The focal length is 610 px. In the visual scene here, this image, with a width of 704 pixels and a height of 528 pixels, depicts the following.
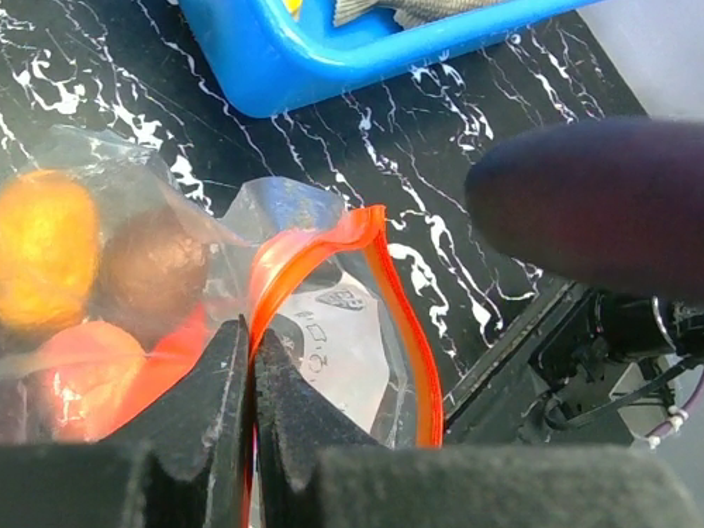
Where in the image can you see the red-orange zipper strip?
(404, 310)

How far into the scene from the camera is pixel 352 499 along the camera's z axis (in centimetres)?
3.2

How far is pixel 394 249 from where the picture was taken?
1.534 ft

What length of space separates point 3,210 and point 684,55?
67.2 centimetres

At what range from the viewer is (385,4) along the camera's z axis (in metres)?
0.50

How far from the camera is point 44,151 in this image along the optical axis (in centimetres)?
34.3

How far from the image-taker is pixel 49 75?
35.6cm

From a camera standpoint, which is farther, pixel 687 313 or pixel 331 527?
pixel 687 313

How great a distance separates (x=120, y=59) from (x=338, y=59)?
163mm

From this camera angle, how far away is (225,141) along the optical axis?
0.41m

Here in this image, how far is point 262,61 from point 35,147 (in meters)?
0.14

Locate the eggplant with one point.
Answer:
[686, 218]

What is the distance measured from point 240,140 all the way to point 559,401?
0.32 meters

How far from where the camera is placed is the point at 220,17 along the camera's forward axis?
1.176 ft

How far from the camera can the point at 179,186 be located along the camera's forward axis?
15.15 inches

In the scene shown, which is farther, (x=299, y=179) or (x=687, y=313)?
(x=687, y=313)

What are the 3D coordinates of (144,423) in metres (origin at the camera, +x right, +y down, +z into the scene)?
(-0.029, 0.022, 0.082)

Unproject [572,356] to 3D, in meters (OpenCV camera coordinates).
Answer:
(0.177, 0.076, 0.530)

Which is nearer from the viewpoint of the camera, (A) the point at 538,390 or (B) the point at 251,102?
(B) the point at 251,102
